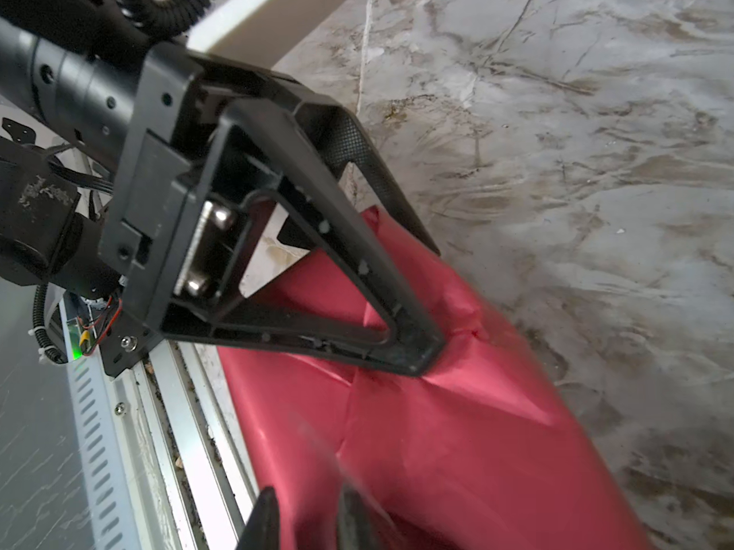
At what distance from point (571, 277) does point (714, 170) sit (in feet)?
0.30

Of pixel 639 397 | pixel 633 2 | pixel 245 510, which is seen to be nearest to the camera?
pixel 639 397

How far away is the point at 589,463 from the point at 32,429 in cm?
42.8

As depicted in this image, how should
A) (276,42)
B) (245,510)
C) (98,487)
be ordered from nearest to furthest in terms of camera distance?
(276,42), (245,510), (98,487)

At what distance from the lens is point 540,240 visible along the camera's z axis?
0.26 metres

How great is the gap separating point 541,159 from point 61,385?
1.428ft

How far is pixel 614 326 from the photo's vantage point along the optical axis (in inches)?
8.87

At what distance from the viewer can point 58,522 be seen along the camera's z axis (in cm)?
26.5

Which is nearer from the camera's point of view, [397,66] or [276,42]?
[276,42]

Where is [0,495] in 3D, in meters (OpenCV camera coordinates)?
(-0.325, 0.184, 0.291)

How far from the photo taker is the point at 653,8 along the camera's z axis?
30.1 cm

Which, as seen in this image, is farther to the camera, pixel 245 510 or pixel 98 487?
pixel 98 487

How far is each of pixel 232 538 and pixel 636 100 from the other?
1.194ft

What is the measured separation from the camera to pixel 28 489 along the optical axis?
0.931ft

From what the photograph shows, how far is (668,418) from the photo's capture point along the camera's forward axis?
20.3 cm

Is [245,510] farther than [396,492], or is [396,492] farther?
[245,510]

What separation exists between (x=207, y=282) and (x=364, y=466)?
61mm

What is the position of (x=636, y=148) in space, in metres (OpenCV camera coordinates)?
(0.158, -0.071, 0.262)

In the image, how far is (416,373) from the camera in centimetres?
11.1

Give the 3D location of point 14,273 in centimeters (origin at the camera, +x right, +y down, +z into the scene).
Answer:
(-27.3, -0.1, 25.9)

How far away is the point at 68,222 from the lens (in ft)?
0.92

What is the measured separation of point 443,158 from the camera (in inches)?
11.84

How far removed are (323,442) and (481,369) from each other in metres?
0.05
